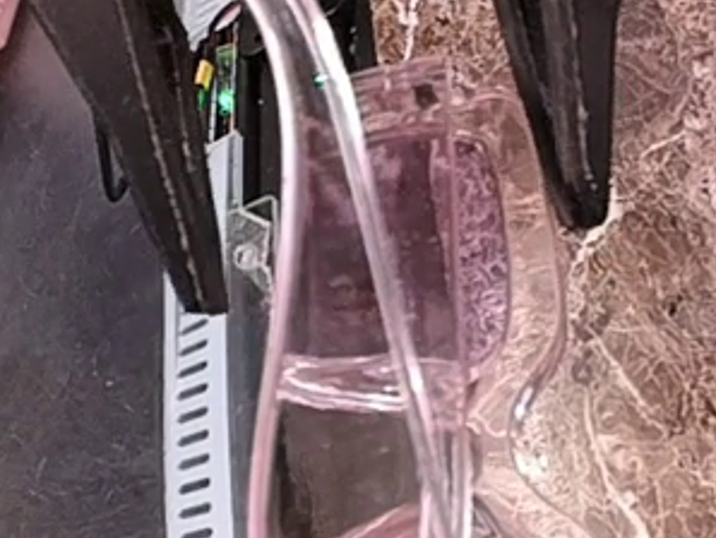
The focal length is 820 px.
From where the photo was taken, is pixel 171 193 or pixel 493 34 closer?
pixel 171 193

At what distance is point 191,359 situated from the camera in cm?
37.2

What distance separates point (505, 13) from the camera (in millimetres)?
162

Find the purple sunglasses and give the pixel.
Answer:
(419, 253)

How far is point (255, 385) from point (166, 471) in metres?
0.058

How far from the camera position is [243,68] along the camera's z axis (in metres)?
0.446

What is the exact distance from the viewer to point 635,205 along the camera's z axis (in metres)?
0.288

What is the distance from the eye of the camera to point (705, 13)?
30.6 centimetres

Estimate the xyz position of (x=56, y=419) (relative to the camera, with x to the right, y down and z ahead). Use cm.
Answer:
(-15.8, 7.7, 40.8)

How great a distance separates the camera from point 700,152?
282 mm

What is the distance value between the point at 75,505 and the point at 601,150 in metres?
0.332

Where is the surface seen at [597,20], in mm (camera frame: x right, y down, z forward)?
(37, -40, 123)

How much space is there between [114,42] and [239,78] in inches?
13.19

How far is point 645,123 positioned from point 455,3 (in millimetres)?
128

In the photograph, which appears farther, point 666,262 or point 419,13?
point 419,13

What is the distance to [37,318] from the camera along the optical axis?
45.3cm

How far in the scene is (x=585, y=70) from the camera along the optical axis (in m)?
0.124
